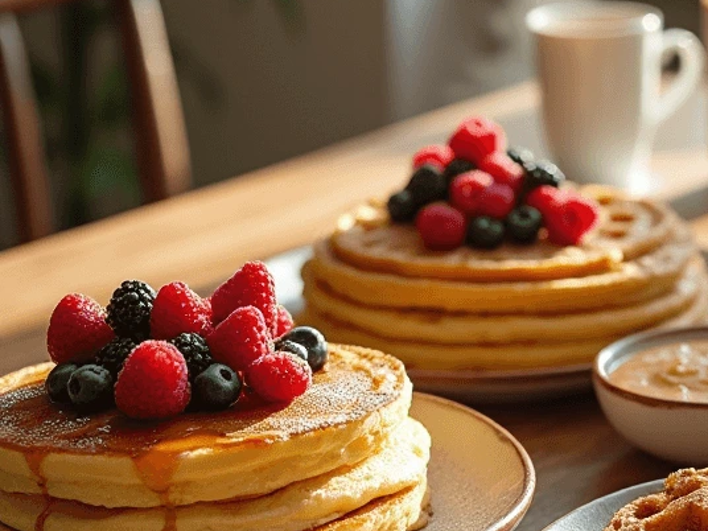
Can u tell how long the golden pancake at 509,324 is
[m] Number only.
0.17

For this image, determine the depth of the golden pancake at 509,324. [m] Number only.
1.22

